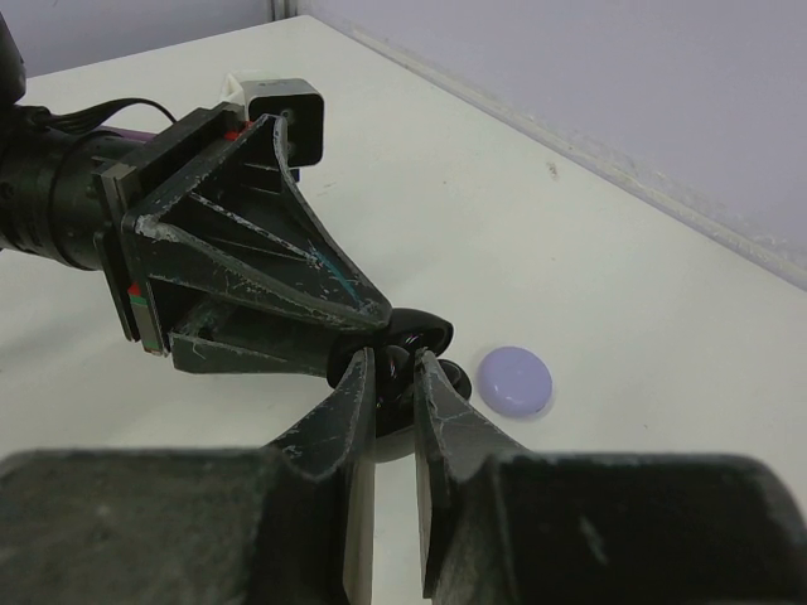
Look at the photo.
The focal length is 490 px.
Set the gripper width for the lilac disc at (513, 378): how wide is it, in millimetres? About 48 mm.
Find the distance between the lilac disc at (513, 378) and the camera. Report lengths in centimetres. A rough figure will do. About 32 cm from the camera.
